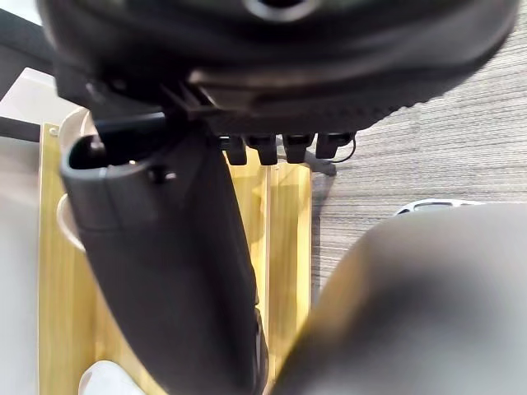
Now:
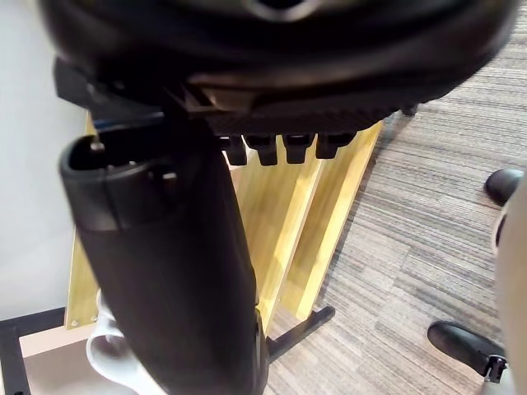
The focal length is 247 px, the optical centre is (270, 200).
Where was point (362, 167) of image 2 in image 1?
[308, 228]
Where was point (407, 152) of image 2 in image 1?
[342, 204]
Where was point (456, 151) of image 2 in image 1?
[378, 194]
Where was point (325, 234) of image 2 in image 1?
[297, 299]
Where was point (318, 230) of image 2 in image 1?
[289, 297]
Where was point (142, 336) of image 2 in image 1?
on the gripper
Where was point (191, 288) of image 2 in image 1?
on the gripper
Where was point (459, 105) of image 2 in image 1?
[366, 158]
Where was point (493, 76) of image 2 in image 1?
[383, 131]
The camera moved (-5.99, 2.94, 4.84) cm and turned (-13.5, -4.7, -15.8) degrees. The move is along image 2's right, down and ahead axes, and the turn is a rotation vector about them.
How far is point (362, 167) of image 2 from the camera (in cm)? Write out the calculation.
In image 1: (308, 228)
Lens distortion: small
Corrected for the turn = (308, 228) rotated by (13.5, 4.7, 15.8) degrees = (328, 182)
Disparity in x = 328 − 362 = -34 px
Pixels from centre = 328 − 270 = 58 px
Depth = (focal length × move right − pixels from centre × move ahead) ÷ disparity = (247 × (-5.99) − 58 × 4.84) ÷ (-34) = (-1479.53 − 280.72) ÷ (-34) = -1760.25 ÷ (-34) = 51.8 cm
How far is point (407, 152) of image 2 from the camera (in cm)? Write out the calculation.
In image 1: (342, 204)
Lens distortion: small
Corrected for the turn = (342, 204) rotated by (13.5, 4.7, 15.8) degrees = (370, 168)
Disparity in x = 370 − 407 = -37 px
Pixels from centre = 370 − 270 = 100 px
Depth = (focal length × move right − pixels from centre × move ahead) ÷ disparity = (247 × (-5.99) − 100 × 4.84) ÷ (-37) = (-1479.53 − 484) ÷ (-37) = -1963.53 ÷ (-37) = 53.1 cm
